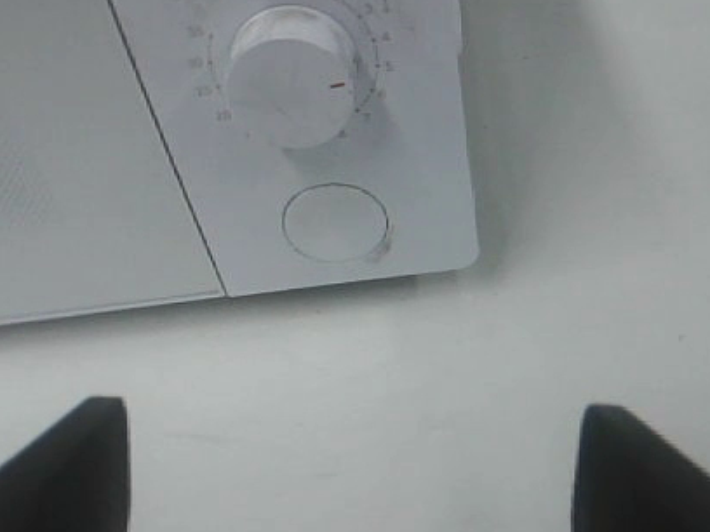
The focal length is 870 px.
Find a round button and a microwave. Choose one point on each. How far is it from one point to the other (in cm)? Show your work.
Round button: pixel (336, 223), depth ≈ 28.8 cm
Microwave: pixel (108, 80), depth ≈ 25.7 cm
Gap in the image plane ≈ 7.8 cm
Depth gap = 28.8 − 25.7 = 3.1 cm
Distance = √(gap in the image plane² + depth gap²) = √(7.8² + 3.1²) = 8.4 cm
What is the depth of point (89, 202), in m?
0.29
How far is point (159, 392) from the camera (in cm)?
30.5
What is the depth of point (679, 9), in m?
0.44
